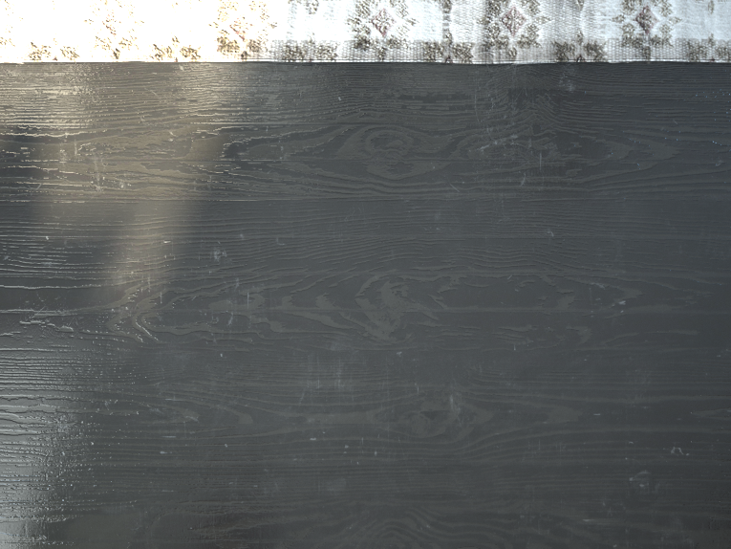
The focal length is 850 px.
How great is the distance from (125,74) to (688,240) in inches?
46.7

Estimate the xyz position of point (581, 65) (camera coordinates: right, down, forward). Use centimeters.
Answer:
(44, -42, 173)

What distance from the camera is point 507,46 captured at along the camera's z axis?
173cm

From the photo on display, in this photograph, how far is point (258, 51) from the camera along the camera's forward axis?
1.73 metres

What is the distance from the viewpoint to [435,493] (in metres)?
1.70

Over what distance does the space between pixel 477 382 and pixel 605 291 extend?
0.32 m

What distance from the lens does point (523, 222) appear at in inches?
67.7

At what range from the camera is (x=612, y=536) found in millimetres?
1694

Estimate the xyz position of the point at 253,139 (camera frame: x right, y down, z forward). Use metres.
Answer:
(-0.23, -0.27, 1.73)

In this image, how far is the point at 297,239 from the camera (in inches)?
67.6

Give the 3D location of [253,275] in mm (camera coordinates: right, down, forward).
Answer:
(-226, 3, 1714)

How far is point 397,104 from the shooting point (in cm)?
173

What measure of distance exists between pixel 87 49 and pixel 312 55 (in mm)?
456

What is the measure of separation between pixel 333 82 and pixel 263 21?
186mm

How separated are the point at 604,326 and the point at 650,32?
0.60 metres

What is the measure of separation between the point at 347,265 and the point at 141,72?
57cm

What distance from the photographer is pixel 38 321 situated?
1.71 m

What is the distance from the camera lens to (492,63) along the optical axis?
173 cm
